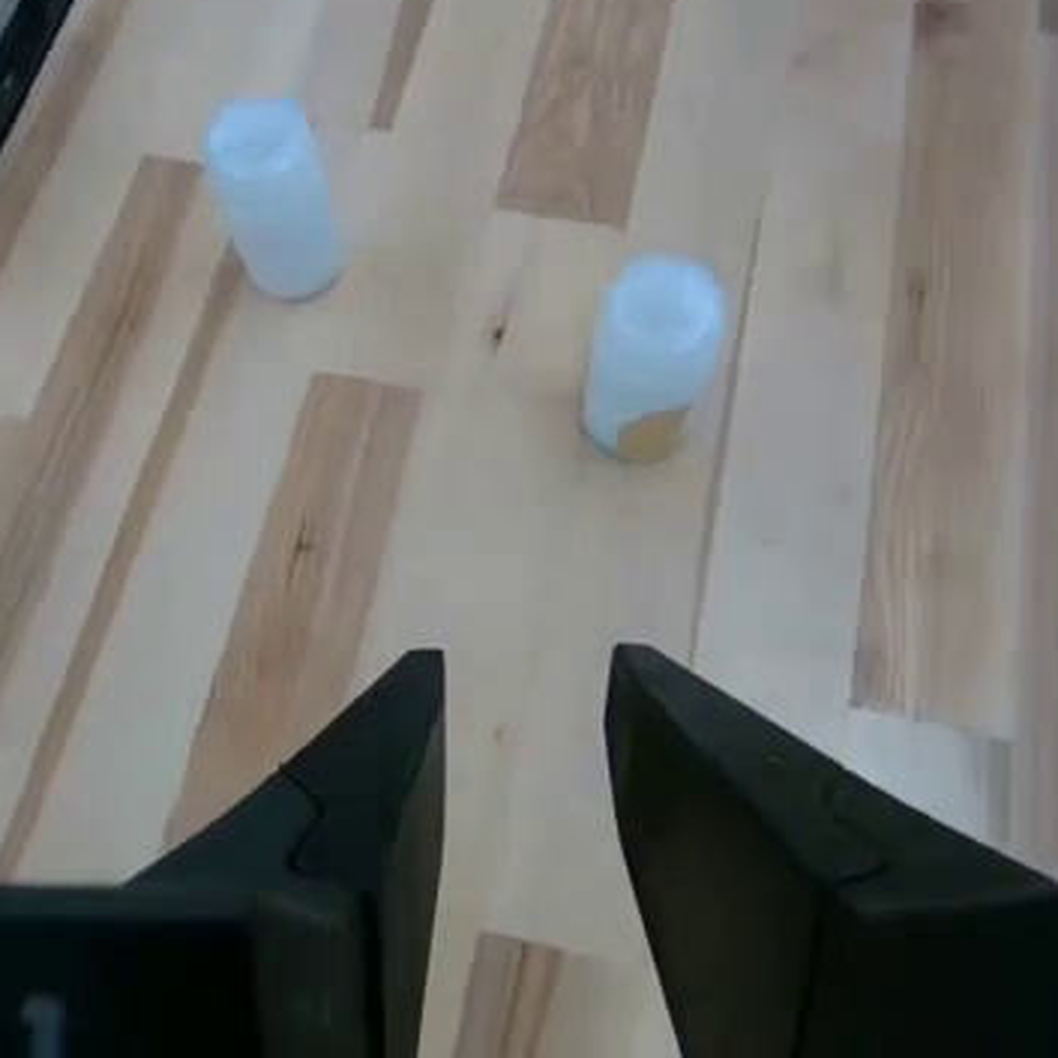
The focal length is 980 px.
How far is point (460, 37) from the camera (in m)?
0.369
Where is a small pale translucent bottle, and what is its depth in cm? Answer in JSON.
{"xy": [262, 145], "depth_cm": 27.8}
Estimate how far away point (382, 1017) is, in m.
0.064
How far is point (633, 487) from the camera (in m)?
0.298
